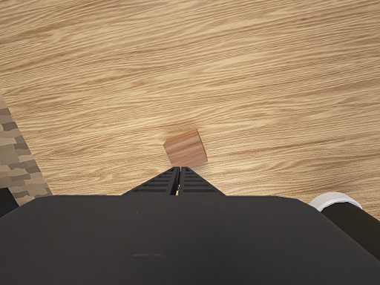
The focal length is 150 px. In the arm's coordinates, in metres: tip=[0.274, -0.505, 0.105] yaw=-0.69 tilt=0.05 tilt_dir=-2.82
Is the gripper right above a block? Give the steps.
Block: pixel (185, 149)
Going straight down, the gripper lands at: (185, 146)
Error right in the image ~ 0.000 m
Error up in the image ~ -0.004 m
Image right, in the arm's axes = (cos(yaw), sin(yaw)) = (cos(-0.69), sin(-0.69)) = (0.771, -0.637)
Image up, in the arm's axes = (-sin(yaw), cos(yaw)) = (0.637, 0.771)
Move = error right * image right + error up * image up = 0.000 * (0.771, -0.637) + (-0.004) * (0.637, 0.771) = (-0.003, -0.003) m
Goal = tip + move = (0.274, -0.505) + (-0.003, -0.003) = (0.271, -0.508) m
Length of the move = sqrt((-0.003)**2 + (-0.003)**2) = 0.004 m
Lined up (within 0.02 m)? 0.004 < 0.02, so yes
